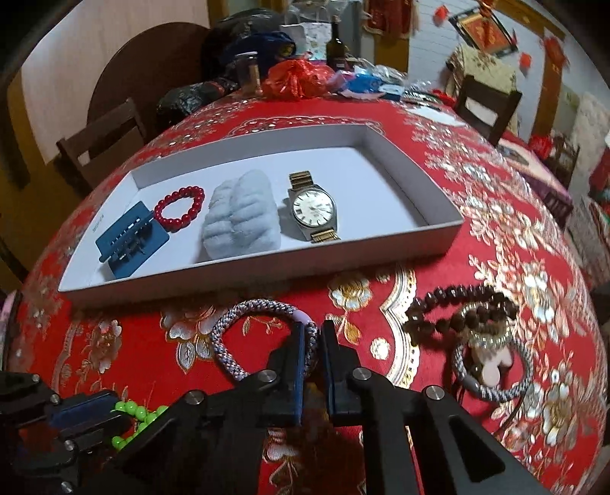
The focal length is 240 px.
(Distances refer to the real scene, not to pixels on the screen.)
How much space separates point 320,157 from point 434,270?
19.5cm

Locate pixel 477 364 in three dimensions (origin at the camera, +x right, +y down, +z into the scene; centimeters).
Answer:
(9.9, 5.4, 10.3)

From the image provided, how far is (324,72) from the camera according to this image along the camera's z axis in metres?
0.53

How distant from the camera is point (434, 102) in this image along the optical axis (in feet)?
2.00

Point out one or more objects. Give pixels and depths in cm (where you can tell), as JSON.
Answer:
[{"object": "round table", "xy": [477, 236], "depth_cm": 17.5}, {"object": "white tray", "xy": [439, 244], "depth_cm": 15.0}, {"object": "dark bead strand", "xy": [458, 305]}, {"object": "watch", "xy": [315, 208], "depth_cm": 17.3}, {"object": "braided cord bracelet", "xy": [244, 324]}]

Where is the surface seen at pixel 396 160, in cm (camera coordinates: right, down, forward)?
(9.5, -11.7, 21.8)

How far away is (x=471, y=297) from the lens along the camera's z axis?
0.432 feet

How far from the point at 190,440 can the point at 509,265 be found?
24.4cm

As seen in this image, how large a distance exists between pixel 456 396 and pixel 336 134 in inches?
12.19

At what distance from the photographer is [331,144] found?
282 mm

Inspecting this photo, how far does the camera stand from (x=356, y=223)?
187mm

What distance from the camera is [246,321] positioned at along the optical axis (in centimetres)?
13.9

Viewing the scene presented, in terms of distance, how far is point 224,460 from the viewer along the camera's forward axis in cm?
4.3

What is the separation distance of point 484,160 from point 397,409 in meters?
0.44

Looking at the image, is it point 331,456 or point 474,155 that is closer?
point 331,456

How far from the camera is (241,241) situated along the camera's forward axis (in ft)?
0.46

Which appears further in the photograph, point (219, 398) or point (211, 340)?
point (211, 340)

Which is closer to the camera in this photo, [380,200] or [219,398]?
[219,398]
